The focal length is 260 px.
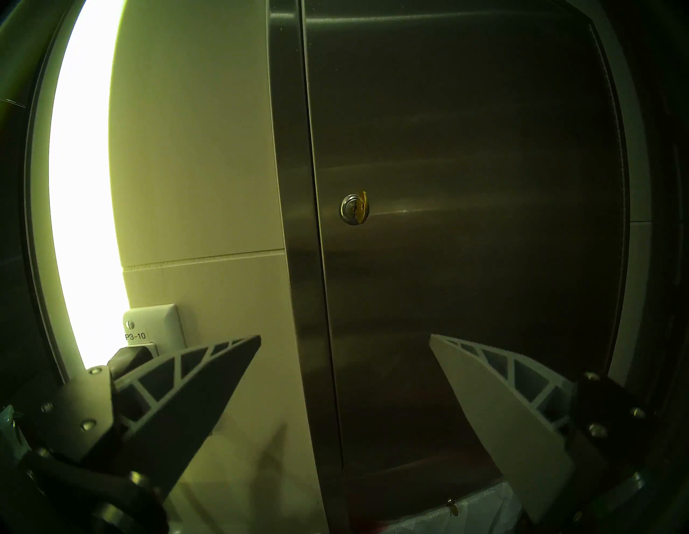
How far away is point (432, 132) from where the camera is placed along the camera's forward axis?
194 mm

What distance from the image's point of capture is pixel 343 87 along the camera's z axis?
175 mm

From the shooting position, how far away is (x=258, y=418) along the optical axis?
0.21 meters

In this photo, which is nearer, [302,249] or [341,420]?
[302,249]

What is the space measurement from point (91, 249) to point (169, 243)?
6.4 centimetres

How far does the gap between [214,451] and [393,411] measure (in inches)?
6.60

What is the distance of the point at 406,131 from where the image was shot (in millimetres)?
190

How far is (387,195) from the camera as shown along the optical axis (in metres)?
0.20

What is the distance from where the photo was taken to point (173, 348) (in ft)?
0.60

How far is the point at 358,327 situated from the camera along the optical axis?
210mm

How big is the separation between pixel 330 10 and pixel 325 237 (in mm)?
173

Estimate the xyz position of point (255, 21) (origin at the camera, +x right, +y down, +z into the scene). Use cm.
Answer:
(-6.5, -18.2, 15.9)

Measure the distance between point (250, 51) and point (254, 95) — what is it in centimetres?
3.5

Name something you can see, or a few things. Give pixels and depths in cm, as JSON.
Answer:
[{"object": "key", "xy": [361, 208], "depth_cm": 19.3}]

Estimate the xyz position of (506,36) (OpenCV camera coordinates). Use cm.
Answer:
(15.4, -21.9, 19.3)

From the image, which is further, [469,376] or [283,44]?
[283,44]

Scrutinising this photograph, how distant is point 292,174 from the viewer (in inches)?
7.07

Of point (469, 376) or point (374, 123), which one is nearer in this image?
point (469, 376)
